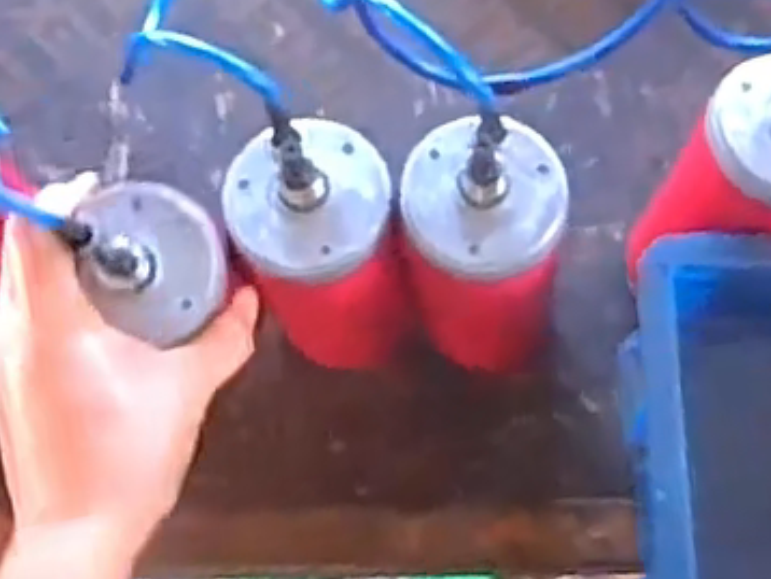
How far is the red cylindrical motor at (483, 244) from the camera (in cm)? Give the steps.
Edge pixels: (487, 112), (487, 376)
Real span ≈ 13.0 cm
Apparent span = 376 − 112 = 264 px
Focal length ≈ 1240 px
Distance from the camera = focal length × real span ÷ apparent span = 1240 × 13.0 ÷ 264 = 61.1 cm
